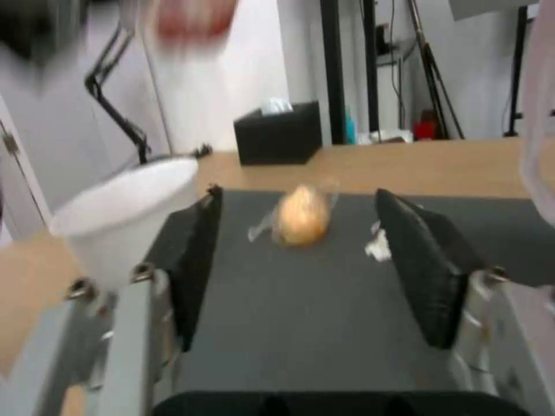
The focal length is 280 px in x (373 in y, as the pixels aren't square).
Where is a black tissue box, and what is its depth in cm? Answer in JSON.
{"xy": [286, 137], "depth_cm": 69.8}
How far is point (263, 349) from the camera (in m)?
0.292
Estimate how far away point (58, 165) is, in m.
1.042
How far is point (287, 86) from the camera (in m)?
0.794
